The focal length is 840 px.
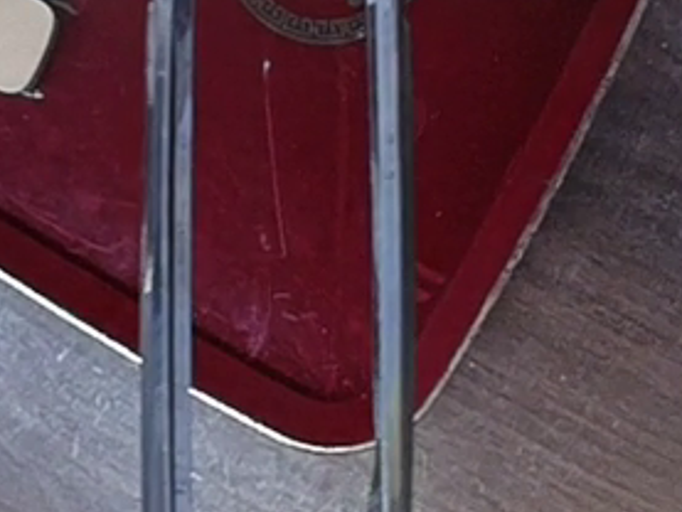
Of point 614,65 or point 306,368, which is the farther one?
point 306,368

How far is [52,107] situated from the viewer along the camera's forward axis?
0.22 m

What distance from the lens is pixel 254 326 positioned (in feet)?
0.74

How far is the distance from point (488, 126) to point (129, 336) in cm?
11.0

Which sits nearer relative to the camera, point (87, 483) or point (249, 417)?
point (249, 417)

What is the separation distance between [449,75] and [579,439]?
11.1 cm

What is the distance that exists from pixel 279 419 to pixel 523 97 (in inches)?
4.21

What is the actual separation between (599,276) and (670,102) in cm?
5.3

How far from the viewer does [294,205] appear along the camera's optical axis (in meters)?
0.22

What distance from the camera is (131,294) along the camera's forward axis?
0.22 metres

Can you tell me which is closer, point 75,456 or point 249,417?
point 249,417

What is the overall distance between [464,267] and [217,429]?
8.2 cm

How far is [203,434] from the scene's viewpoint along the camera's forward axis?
232 millimetres

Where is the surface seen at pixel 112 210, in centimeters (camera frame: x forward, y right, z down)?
(22.1, -6.2, -1.2)

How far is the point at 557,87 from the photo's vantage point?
21.9cm

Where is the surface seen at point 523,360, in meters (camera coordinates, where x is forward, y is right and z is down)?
(0.231, 0.051, 0.030)

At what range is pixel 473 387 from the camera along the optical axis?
23.1 cm

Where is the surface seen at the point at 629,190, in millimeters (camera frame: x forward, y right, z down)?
(226, 81, -17)

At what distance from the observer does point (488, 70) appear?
0.718 feet

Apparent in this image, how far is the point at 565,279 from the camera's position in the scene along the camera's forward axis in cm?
22.8

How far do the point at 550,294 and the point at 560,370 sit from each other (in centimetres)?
2.2
